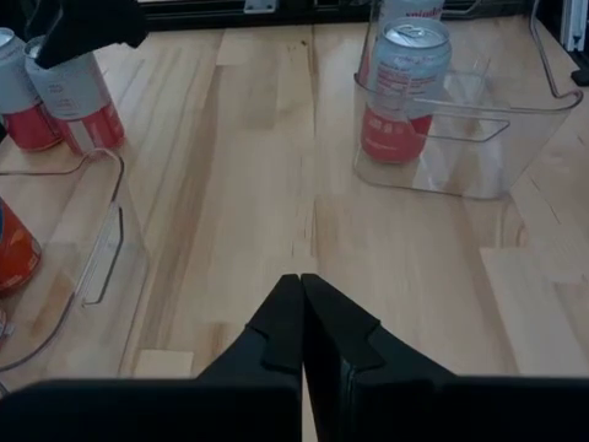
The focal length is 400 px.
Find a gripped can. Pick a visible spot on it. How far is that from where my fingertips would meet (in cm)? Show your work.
Where the fingertips would meet: pixel (294, 294), depth: about 11.0 cm
Gripped can: pixel (71, 86), depth: about 39.4 cm
Ahead = object depth - fingertip depth = 39.4 - 11.0 = 28.4 cm
Right of the fingertips: about -19.6 cm
Down from the fingertips: about -15.7 cm
Total distance = sqrt(ahead^2 + right^2 + down^2) = sqrt(28.4^2 + (-19.6)^2 + (-15.7)^2) = 37.9 cm
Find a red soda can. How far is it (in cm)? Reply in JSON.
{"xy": [411, 54], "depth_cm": 32.4}
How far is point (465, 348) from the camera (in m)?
0.289
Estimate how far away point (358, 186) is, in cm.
40.1
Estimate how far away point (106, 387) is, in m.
0.035
